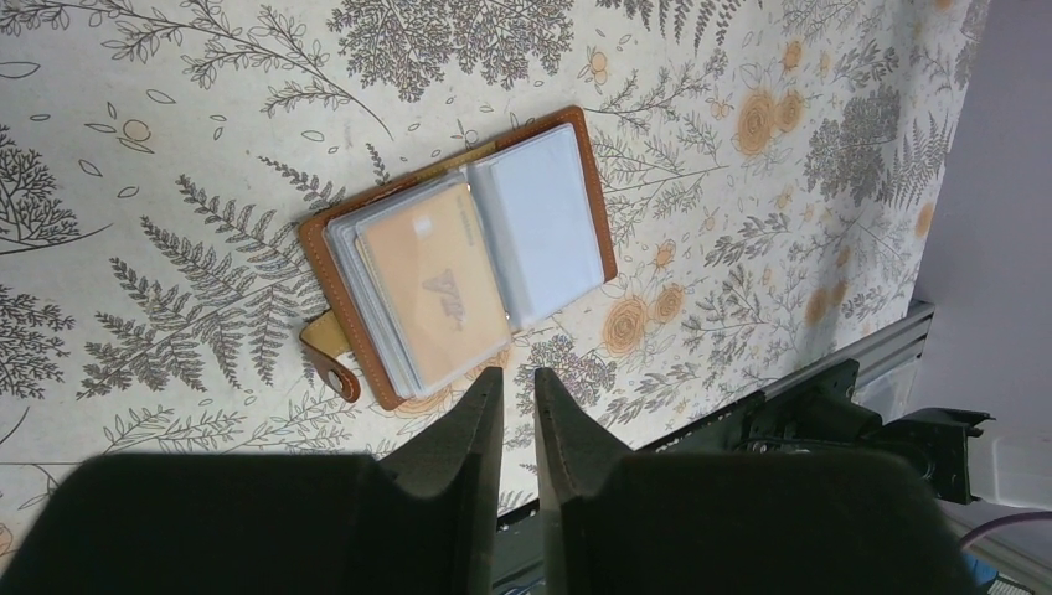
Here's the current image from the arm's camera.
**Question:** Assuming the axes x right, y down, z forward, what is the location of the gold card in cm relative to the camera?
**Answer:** [-4.6, -2.2, 24.0]

